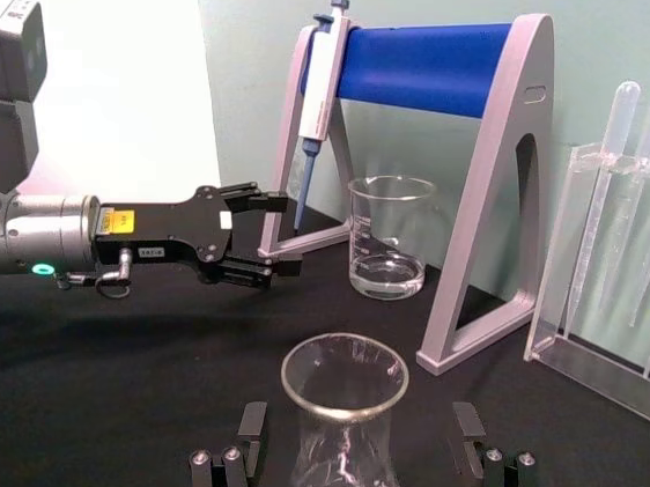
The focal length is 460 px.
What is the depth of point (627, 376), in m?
0.378
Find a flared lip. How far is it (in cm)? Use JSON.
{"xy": [339, 415], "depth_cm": 14.4}
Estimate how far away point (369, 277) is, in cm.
50.0
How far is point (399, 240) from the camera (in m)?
0.479
